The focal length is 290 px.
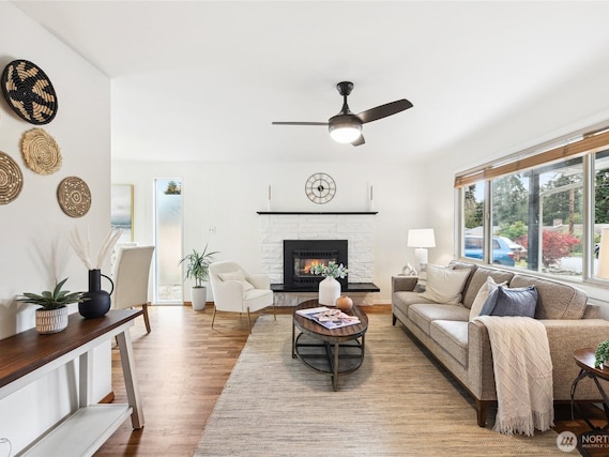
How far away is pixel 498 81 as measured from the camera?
7.22 feet

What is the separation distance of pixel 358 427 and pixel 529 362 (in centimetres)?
117

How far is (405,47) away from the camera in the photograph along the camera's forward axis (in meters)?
1.81

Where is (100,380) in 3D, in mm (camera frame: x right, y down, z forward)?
(-1498, 1118, 2187)

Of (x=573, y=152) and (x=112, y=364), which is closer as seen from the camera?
(x=573, y=152)

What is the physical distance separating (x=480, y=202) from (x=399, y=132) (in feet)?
4.94

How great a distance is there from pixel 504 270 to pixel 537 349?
159 centimetres

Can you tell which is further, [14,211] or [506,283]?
[506,283]

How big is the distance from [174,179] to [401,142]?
369cm

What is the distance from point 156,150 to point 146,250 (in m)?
1.54

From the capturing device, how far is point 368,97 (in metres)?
2.50

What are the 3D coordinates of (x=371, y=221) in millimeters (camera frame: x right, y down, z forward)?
(1153, -127, 4889)

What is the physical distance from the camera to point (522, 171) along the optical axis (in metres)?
3.01

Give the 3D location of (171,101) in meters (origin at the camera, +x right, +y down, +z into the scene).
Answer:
(-1.18, -1.14, 2.64)

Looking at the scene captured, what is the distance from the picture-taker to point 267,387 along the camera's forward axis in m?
2.38

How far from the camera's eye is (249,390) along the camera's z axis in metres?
2.35

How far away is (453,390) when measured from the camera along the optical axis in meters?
2.31

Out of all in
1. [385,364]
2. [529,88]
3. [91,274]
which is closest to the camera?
[91,274]

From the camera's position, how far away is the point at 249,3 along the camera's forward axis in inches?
58.6

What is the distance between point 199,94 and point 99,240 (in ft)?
4.65

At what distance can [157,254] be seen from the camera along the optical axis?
16.6 ft

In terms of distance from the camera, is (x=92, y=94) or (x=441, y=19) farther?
(x=92, y=94)

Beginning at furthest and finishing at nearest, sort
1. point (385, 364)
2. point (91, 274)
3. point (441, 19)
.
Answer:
point (385, 364) → point (91, 274) → point (441, 19)
